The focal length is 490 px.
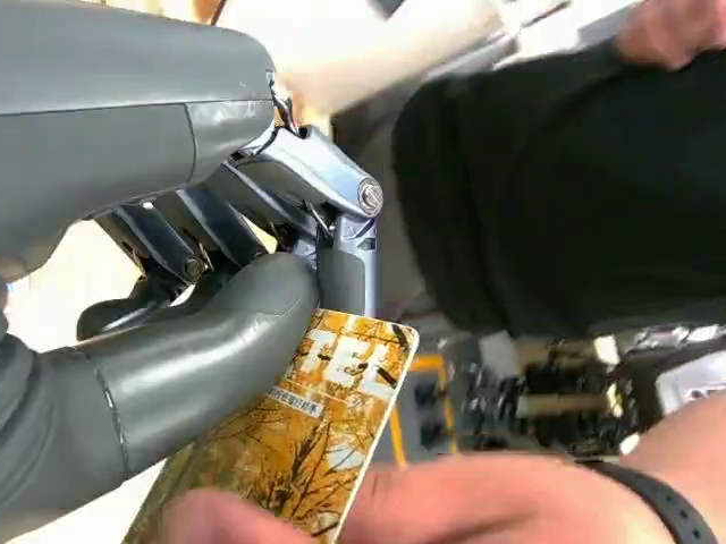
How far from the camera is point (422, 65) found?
1.783ft

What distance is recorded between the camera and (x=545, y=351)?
2.08 m

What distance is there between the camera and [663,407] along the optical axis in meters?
1.72

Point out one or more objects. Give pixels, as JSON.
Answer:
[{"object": "yellow-printed card", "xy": [294, 436]}]

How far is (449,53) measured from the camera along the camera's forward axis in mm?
532

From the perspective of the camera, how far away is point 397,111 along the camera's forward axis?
619mm

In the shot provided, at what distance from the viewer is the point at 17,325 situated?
27.2 cm

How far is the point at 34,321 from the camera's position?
28.0cm
